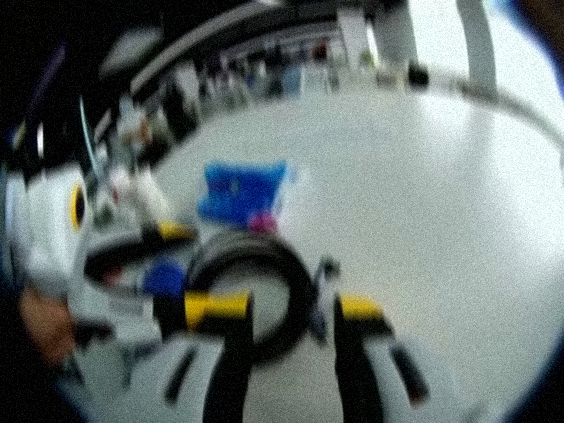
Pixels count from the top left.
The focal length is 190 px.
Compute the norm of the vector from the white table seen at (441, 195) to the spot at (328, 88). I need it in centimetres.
285.1 centimeters.
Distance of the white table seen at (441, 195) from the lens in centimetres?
16.0 centimeters.
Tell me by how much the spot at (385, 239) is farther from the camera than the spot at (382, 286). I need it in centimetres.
2.7 centimeters.
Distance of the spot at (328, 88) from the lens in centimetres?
228.4 centimeters.
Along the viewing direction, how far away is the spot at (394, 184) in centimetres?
19.0 centimeters.
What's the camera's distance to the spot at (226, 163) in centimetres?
34.4 centimeters.
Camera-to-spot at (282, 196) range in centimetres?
18.9 centimeters.
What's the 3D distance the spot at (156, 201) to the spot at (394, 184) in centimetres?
35.8 centimeters.
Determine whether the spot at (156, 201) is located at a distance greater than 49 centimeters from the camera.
No.
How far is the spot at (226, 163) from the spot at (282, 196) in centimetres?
21.1 centimeters.
